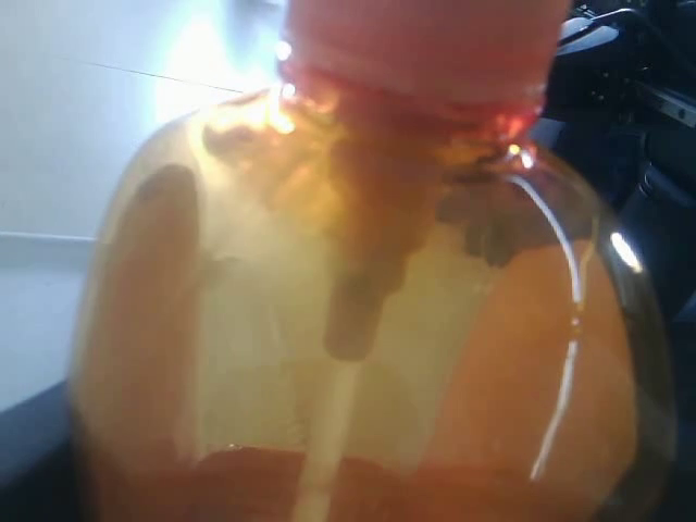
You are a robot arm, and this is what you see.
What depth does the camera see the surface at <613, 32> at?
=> Along the camera's viewing axis, the surface at <613, 32> is 0.277 meters out.
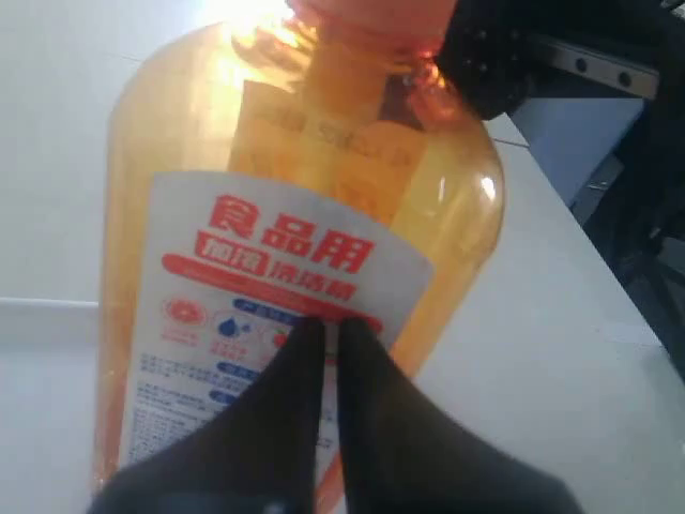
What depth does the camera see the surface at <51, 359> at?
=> Along the camera's viewing axis, the surface at <51, 359> is 0.278 meters out.
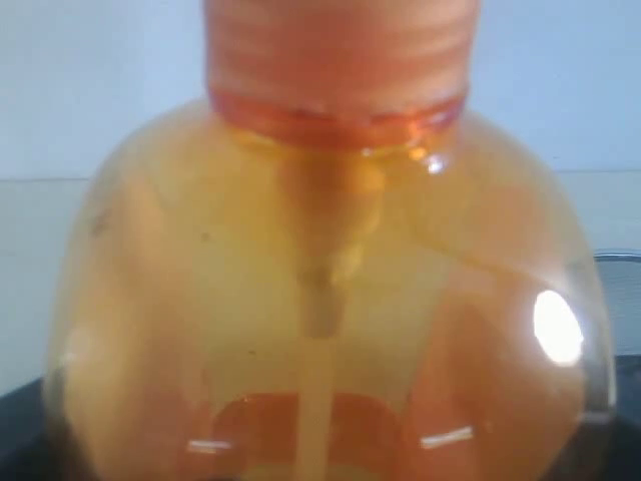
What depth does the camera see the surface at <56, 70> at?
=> Along the camera's viewing axis, the surface at <56, 70> is 0.377 meters out.
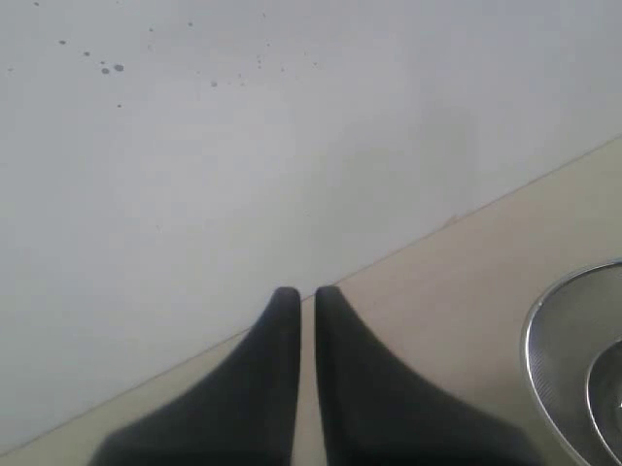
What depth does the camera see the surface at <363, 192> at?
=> Along the camera's viewing axis, the surface at <363, 192> is 0.527 meters out.
